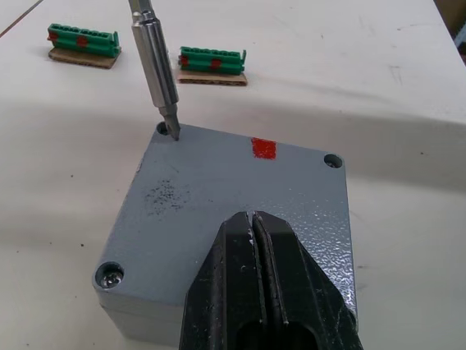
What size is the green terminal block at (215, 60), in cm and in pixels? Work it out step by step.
Physical size: about 4.6 cm
Edge pixels: (179, 59), (243, 62)
Apparent size = sqrt((243 - 179)^2 + (62 - 59)^2) = 64 px
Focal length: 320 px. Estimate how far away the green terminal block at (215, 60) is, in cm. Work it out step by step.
Depth = focal length * physical size / apparent size = 320 * 4.6 / 64 = 23.0 cm
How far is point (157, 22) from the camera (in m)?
0.094
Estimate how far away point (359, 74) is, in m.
0.269
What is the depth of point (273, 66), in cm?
25.7
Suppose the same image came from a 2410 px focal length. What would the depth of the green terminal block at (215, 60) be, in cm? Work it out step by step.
Depth = focal length * physical size / apparent size = 2410 * 4.6 / 64 = 173.2 cm
